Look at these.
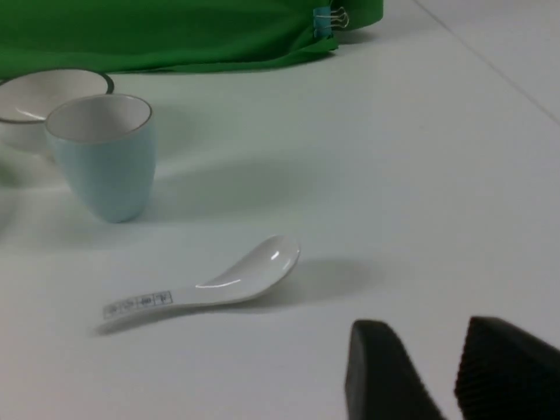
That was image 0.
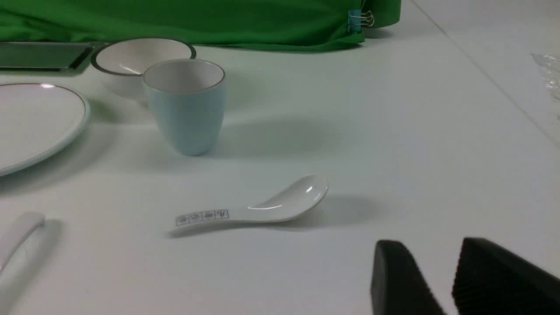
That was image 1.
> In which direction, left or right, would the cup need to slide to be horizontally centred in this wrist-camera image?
right
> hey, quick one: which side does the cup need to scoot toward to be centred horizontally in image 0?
right
